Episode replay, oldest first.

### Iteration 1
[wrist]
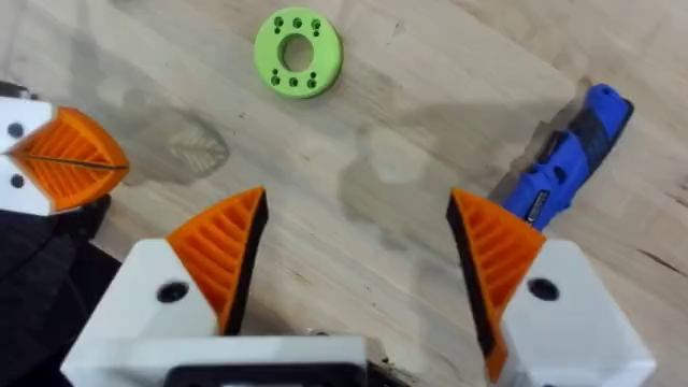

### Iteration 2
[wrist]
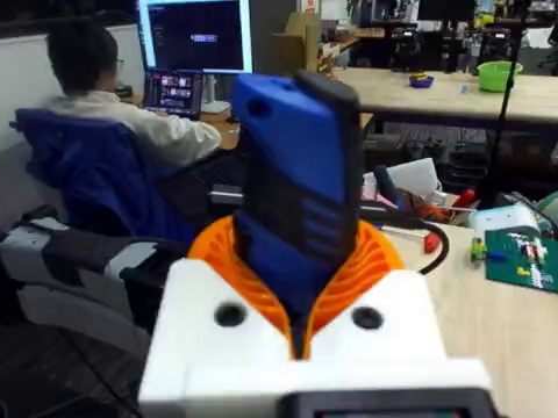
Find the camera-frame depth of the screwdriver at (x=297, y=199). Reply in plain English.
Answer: The screwdriver at (x=297, y=199) sits about 152 millimeters away.
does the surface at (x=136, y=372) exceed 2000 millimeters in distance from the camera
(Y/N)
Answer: N
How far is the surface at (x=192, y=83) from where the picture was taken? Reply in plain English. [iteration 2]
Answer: The camera is 1918 millimeters from the surface at (x=192, y=83).
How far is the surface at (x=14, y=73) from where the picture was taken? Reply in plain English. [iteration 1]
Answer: It's 463 millimeters away.
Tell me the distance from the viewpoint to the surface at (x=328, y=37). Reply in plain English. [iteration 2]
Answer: I'd estimate 4353 millimeters.
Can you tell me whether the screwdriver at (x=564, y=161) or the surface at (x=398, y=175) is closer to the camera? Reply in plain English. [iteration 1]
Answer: The screwdriver at (x=564, y=161), by the look of it.
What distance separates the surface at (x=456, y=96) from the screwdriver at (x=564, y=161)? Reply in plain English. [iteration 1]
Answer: Around 122 millimeters.
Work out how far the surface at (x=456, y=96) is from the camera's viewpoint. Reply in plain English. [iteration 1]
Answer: 407 millimeters.
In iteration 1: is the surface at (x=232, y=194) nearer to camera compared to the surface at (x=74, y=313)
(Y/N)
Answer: Y
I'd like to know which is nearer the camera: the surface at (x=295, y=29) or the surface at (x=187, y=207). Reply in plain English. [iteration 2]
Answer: The surface at (x=187, y=207) is in front.
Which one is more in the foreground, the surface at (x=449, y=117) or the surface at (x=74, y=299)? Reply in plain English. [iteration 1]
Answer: The surface at (x=449, y=117), I think.
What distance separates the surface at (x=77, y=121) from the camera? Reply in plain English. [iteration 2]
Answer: That's 1405 millimeters.
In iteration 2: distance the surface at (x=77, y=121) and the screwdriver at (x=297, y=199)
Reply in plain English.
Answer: I'd say 1450 millimeters.
